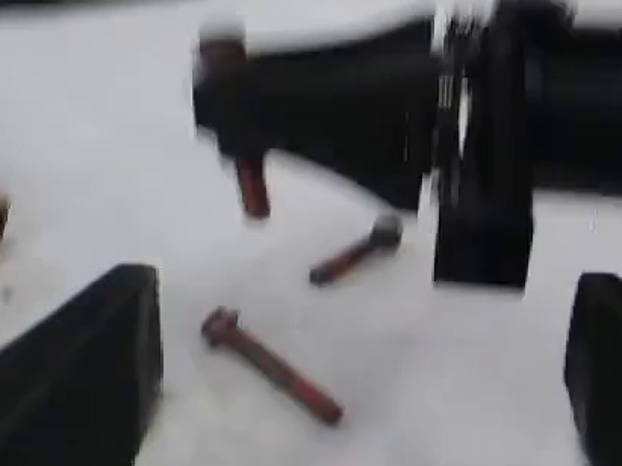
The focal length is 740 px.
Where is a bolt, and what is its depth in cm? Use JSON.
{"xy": [221, 327], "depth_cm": 33.7}
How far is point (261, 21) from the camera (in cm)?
66.9
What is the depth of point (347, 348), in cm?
36.2
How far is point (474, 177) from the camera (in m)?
0.172
